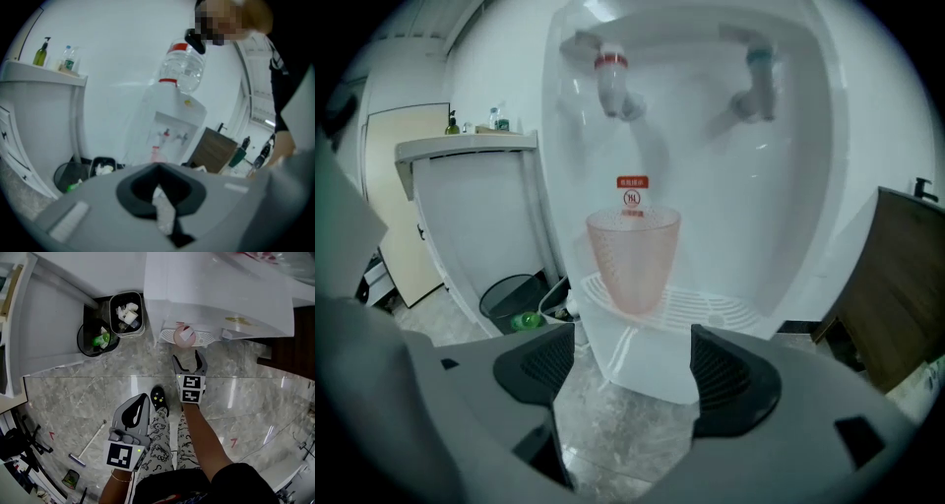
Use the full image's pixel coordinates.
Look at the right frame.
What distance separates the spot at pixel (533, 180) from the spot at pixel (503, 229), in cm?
About 23.7 centimeters, straight-line.
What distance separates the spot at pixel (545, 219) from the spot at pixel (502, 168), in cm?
About 28.1 centimeters, straight-line.
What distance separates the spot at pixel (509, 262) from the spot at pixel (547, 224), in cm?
About 23.4 centimeters, straight-line.
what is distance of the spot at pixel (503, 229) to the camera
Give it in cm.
Around 47.5 centimeters.
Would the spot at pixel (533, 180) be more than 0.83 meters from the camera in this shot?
No.
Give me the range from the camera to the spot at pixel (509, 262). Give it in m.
0.514 meters from the camera.
